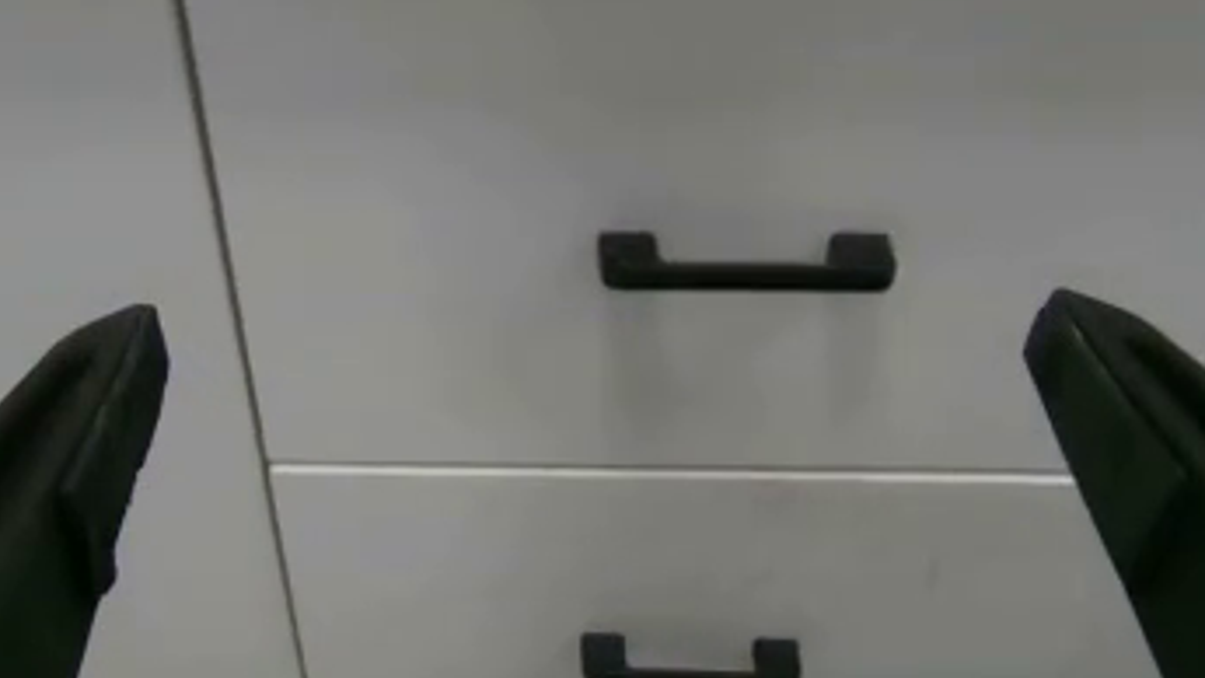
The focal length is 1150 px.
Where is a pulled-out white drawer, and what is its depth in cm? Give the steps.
Location: (927, 581)
Edges: (297, 618), (1089, 626)
Span in the image = √((1089 − 297)² + (626 − 618)²) = 792 px
Real span ≈ 35.5 cm
Distance from the camera = focal length × real span / span in the image = 1150 × 35.5 / 792 = 51.5 cm
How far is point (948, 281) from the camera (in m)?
0.392
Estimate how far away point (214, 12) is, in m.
0.330
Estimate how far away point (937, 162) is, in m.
0.363
